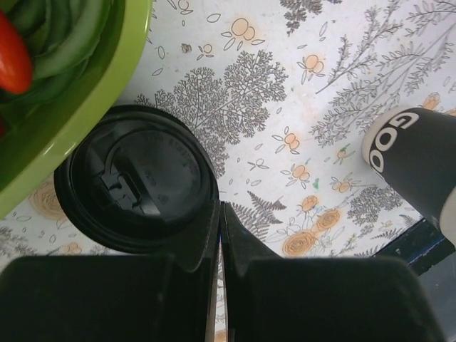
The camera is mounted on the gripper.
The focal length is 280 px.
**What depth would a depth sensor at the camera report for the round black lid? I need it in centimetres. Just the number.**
17.8

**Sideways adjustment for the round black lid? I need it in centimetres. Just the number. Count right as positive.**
-5.3

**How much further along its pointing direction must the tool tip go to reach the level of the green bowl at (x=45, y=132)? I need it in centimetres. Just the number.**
0.7

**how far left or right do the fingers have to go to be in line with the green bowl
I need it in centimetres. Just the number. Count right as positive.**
-7.4

